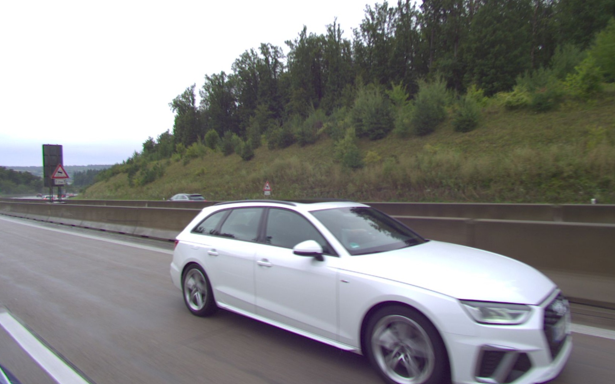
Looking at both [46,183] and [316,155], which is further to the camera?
[316,155]

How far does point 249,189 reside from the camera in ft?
160

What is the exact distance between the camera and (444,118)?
4107cm

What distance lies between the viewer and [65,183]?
27.7 meters

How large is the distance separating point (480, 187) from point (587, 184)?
647cm

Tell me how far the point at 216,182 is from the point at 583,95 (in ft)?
143

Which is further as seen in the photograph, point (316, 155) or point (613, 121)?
point (316, 155)

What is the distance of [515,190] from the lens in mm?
26921

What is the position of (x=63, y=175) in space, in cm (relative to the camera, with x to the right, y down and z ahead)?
(-1737, -113, 2754)

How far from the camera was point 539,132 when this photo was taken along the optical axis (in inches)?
1235

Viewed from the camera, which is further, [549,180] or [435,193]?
[435,193]

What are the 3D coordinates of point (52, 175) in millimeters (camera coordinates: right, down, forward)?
(-17763, -1093, 27043)

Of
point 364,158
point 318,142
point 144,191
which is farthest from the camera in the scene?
point 144,191

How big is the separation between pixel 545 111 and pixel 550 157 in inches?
379

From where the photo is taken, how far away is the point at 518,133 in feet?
106

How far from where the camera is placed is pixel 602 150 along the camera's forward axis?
24.8 metres

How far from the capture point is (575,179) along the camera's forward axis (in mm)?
24346

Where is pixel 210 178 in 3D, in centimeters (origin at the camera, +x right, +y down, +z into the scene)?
(-1545, -215, 6174)

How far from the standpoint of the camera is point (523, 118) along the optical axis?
3443 cm

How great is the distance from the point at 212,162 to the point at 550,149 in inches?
2189

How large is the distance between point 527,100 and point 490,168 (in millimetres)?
11211

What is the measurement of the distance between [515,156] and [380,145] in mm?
15873

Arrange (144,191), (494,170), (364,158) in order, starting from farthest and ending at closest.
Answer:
(144,191)
(364,158)
(494,170)
